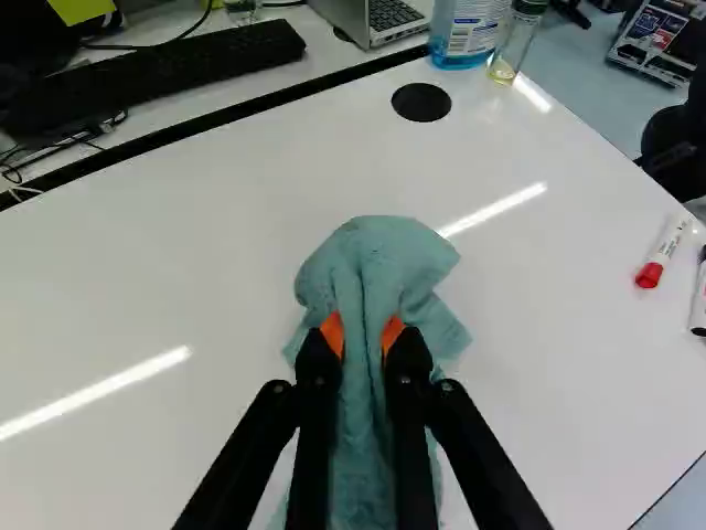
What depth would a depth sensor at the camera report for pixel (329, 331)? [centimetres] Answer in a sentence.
Seen from the camera, pixel (329, 331) lies at a depth of 13.0 centimeters.

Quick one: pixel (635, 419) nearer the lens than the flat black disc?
Yep

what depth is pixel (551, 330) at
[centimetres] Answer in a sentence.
Pixel (551, 330) sits 26.1 centimeters from the camera.

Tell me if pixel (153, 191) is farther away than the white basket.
I don't see the white basket anywhere in the frame.

